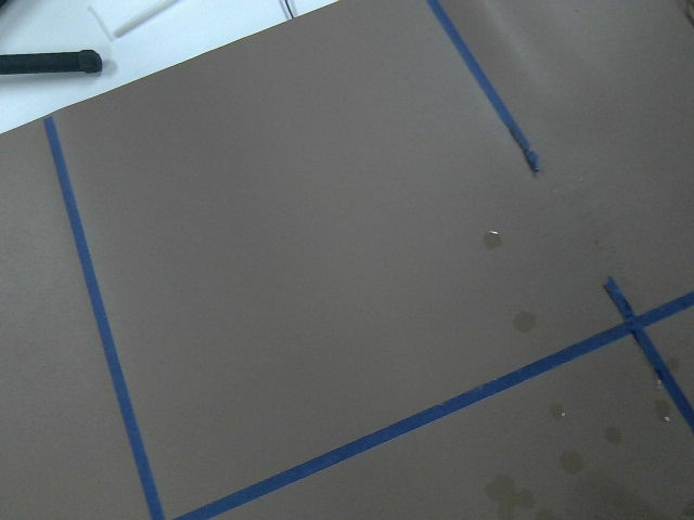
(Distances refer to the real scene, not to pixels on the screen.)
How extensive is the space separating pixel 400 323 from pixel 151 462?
22.6cm

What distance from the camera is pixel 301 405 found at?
401 mm

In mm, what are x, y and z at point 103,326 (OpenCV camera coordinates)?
(-209, 55, 432)

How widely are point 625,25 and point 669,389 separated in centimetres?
33.8

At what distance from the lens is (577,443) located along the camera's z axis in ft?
1.241

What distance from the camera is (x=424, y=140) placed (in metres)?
0.460

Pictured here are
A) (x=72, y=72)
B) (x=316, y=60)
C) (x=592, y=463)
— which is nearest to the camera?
(x=592, y=463)

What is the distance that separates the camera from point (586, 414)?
0.383 metres

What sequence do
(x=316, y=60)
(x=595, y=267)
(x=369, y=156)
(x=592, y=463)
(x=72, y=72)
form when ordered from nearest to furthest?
(x=592, y=463), (x=595, y=267), (x=369, y=156), (x=316, y=60), (x=72, y=72)

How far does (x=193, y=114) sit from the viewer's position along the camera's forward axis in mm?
485

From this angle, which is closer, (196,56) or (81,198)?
(81,198)

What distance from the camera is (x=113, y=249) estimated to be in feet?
1.481

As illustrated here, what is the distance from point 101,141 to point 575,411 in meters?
0.481

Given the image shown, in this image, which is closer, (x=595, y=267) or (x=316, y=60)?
(x=595, y=267)

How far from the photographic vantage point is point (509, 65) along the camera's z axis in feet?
1.559

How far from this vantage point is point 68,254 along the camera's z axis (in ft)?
1.488

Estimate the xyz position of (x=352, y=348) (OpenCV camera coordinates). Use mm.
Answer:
(4, 70, 411)

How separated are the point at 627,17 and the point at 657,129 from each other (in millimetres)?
122

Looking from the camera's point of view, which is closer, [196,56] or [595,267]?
[595,267]

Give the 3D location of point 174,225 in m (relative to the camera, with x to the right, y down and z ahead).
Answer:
(-0.156, -0.033, 0.454)

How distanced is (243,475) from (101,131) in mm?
346

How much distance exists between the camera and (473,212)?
437 millimetres

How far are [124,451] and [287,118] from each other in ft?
1.052
